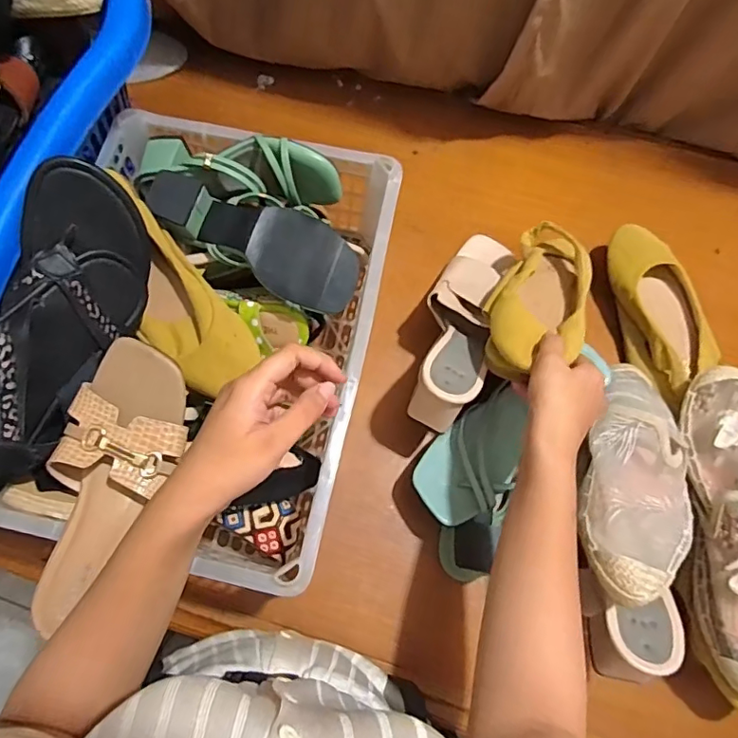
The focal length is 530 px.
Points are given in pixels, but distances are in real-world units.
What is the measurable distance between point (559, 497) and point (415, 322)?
310mm

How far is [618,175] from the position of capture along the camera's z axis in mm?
779

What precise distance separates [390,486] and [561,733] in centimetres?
28.6

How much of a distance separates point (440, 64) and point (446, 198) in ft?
0.533

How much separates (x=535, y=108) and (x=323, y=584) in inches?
25.96

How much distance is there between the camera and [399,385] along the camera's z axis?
632 millimetres

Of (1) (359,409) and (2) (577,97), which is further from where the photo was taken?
(2) (577,97)

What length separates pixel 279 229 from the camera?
19.99 inches

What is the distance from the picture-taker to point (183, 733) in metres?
0.239

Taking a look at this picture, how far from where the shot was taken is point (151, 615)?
1.038 ft

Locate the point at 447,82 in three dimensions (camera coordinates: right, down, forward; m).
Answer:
(0.101, -0.382, 0.724)

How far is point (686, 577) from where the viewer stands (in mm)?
550

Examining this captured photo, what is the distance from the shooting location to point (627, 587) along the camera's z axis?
403mm

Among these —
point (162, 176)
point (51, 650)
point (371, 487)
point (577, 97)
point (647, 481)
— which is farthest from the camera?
point (577, 97)

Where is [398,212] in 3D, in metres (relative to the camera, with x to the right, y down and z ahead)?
(0.037, -0.206, 0.710)

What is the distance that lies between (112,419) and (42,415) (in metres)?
0.082

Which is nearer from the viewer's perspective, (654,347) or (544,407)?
(544,407)

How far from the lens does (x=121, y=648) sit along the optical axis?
31.6 cm

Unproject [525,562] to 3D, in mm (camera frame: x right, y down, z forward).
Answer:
(112, 141, 394)

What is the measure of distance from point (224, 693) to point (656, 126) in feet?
2.815

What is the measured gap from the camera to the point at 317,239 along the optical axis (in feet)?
1.662

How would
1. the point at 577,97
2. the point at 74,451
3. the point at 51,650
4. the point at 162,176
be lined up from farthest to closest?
the point at 577,97
the point at 162,176
the point at 74,451
the point at 51,650
